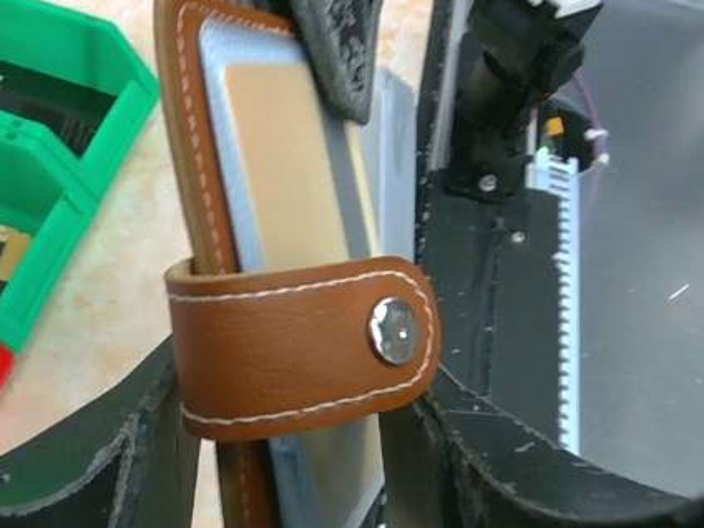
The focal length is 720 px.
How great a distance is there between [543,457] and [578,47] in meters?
0.499

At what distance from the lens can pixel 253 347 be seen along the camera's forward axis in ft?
0.349

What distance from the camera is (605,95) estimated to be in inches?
27.88

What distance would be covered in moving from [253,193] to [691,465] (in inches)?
19.53

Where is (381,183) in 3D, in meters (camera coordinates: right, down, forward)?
(0.007, -0.019, 0.173)

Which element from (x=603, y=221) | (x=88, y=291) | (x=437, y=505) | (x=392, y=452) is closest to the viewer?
(x=437, y=505)

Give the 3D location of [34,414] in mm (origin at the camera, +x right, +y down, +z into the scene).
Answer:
(-198, 94, 432)

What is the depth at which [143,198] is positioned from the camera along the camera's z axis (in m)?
0.530

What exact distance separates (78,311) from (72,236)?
51 millimetres

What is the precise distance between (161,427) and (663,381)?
0.526 m

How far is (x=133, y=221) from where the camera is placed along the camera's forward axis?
1.700 feet

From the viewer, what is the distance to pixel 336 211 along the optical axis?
0.146m

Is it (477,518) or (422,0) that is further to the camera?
(422,0)

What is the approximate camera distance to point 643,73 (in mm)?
737

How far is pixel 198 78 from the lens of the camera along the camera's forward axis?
0.355ft

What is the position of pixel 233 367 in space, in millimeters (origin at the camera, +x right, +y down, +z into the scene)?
(-18, 15, 106)

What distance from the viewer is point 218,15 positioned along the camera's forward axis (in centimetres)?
11.3

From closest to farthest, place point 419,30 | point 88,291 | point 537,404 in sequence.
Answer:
point 88,291, point 537,404, point 419,30

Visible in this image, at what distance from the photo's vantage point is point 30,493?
0.066 meters

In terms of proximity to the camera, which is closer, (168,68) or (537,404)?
(168,68)

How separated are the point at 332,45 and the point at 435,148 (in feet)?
1.584

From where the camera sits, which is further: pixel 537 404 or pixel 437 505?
pixel 537 404

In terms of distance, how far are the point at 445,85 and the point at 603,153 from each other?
0.154 meters
